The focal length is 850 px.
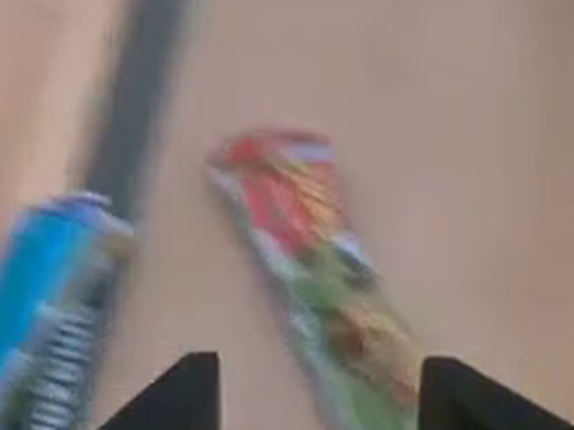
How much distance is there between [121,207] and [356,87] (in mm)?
105

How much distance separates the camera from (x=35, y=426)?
0.966ft

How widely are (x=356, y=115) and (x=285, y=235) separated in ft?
0.196

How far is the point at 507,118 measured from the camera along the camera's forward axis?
0.343m

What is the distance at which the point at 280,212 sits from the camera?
12.33 inches

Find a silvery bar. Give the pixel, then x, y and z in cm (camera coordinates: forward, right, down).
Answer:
(322, 316), at (30.4, 1.2, 3.7)

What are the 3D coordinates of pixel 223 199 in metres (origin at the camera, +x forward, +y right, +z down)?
(0.319, -0.025, -0.006)

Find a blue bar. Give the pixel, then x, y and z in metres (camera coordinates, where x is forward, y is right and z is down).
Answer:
[11,366], at (0.284, -0.096, 0.053)

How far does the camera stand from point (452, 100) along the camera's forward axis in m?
0.343

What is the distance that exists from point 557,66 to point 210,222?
0.157 metres

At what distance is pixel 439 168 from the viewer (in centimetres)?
33.3

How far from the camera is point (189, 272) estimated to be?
311mm

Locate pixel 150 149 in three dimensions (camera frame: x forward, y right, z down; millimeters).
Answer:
(322, -53, -25)

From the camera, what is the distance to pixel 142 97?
328 millimetres

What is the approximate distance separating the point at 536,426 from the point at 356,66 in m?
0.270

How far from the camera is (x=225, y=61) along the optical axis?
337 millimetres

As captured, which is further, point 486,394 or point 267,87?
point 267,87
